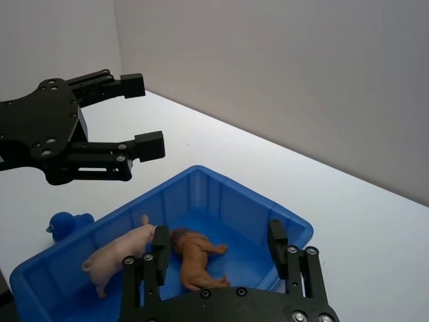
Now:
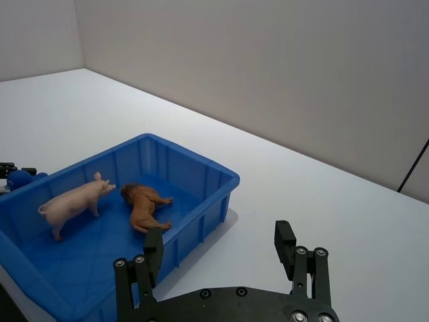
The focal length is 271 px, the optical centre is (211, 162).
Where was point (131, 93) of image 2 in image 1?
[172, 109]
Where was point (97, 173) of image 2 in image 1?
[144, 216]
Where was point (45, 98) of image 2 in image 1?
[87, 116]
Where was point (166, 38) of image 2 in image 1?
[211, 51]
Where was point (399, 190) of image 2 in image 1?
out of view
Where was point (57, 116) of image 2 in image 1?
[98, 136]
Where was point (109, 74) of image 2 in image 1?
[149, 87]
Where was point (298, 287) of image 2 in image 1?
on the gripper
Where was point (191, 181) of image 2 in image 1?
[249, 224]
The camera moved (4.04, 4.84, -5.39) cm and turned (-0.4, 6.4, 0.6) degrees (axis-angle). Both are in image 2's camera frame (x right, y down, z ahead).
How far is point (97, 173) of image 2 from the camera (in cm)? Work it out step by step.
In image 1: (144, 216)
Lens distortion: small
Without the rotation = (144, 216) rotated by (0.4, -6.4, -0.6) degrees = (112, 217)
Parallax in y = 217 − 173 = 44 px
Pixels from centre = 217 − 162 = 55 px
Depth = (focal length × move down − pixels from centre × move ahead) / parallax = (271 × 4.84 − 55 × (-5.39)) / 44 = (1311.64 − (-296.45)) / 44 = 1608.09 / 44 = 36.5 cm
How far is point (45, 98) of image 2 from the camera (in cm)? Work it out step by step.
In image 1: (87, 116)
Lens distortion: small
Without the rotation = (87, 116) rotated by (0.4, -6.4, -0.6) degrees = (48, 113)
Parallax in y = 113 − 98 = 15 px
Pixels from centre = 113 − 162 = -49 px
Depth = (focal length × move down − pixels from centre × move ahead) / parallax = (271 × 4.84 − (-49) × (-5.39)) / 15 = (1311.64 − 264.11) / 15 = 1047.53 / 15 = 69.8 cm
